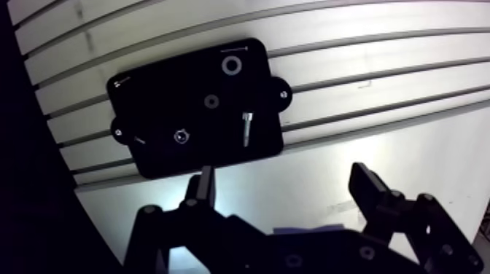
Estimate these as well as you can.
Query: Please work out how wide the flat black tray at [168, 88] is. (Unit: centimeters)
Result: Roughly 15.4 centimeters.
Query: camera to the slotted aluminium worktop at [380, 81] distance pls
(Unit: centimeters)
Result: Around 33.3 centimeters.
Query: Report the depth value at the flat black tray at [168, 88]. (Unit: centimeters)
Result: Approximately 33.4 centimeters.
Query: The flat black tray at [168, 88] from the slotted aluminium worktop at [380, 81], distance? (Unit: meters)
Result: My estimate is 0.276 meters.
